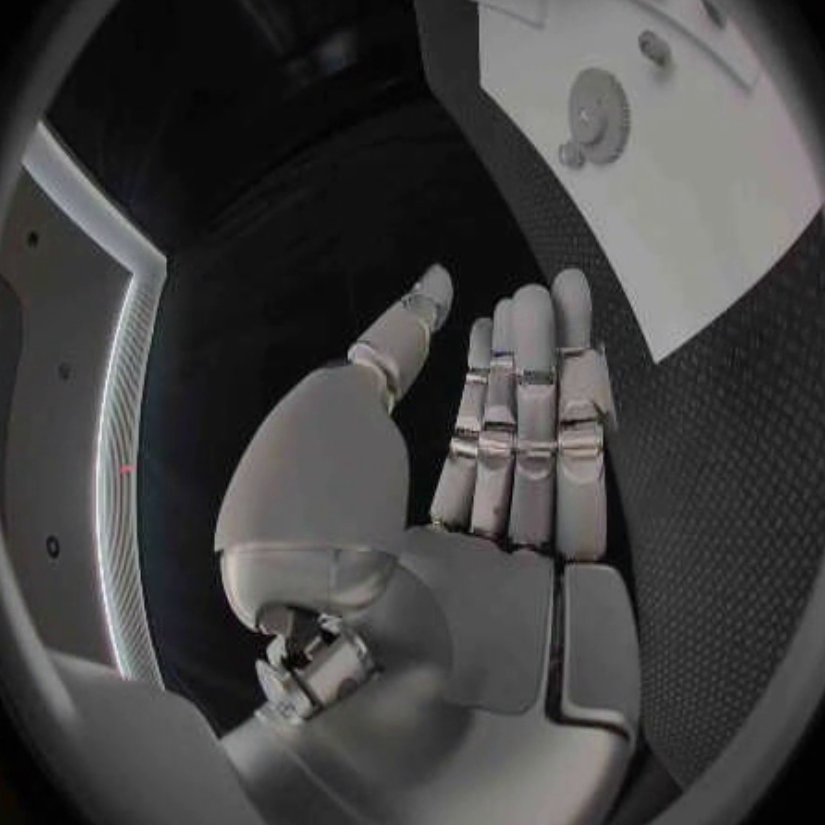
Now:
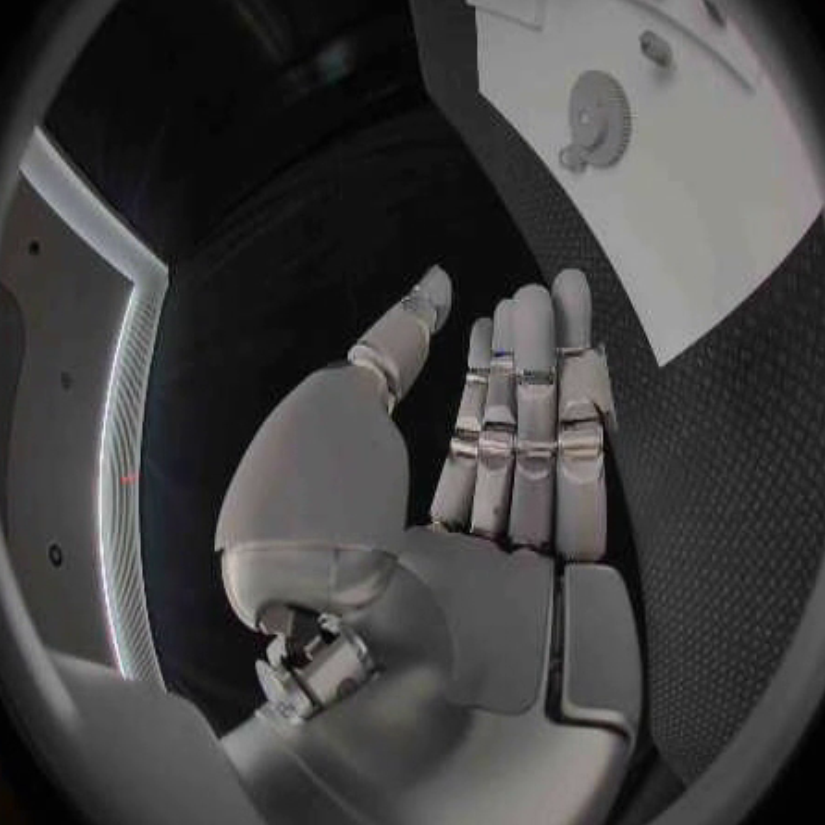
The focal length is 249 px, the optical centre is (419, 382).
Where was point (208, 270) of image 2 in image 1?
[207, 262]
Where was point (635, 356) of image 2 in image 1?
[631, 353]
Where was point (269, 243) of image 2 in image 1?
[269, 235]
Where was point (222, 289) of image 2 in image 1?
[222, 281]
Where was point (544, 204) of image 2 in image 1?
[544, 200]
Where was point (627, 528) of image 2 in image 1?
[622, 525]
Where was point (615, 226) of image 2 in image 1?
[613, 224]
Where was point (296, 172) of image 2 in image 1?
[297, 165]
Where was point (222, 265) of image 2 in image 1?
[222, 257]
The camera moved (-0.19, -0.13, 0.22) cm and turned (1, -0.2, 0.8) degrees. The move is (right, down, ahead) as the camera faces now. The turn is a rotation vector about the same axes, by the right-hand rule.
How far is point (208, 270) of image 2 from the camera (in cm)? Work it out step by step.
Match in image 1: (207, 262)
Lens distortion: too large to triangulate
Depth ≈ 98.7 cm
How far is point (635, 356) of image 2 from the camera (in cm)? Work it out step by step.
Match in image 1: (631, 353)
Lens distortion: too large to triangulate
Depth ≈ 17.6 cm
